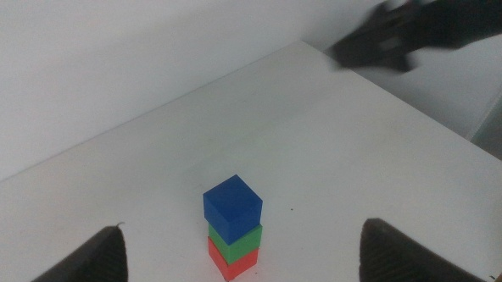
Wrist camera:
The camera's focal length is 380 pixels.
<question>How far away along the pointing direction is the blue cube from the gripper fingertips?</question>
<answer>282 millimeters.</answer>
